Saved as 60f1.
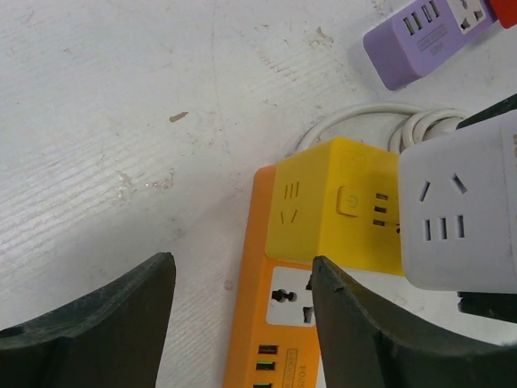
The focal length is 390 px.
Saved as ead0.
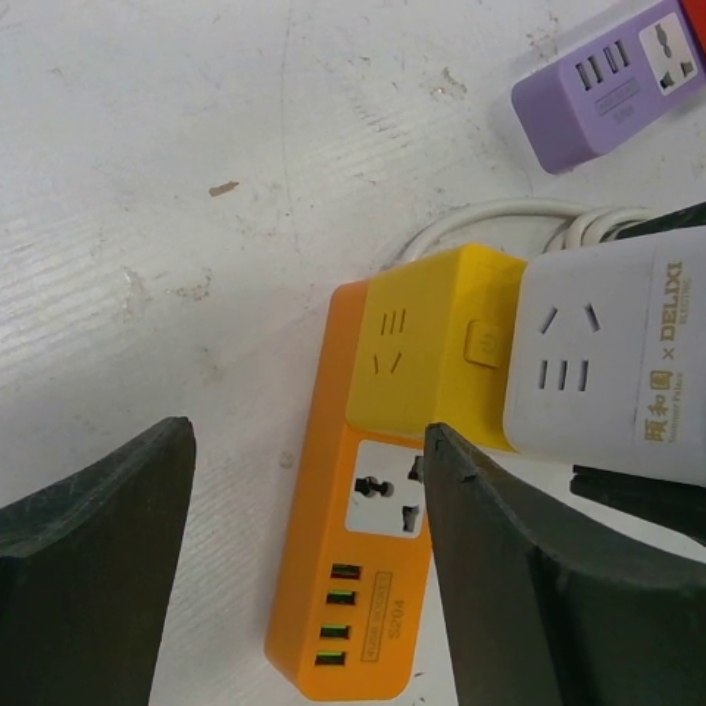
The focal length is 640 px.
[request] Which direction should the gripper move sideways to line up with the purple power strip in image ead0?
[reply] Right
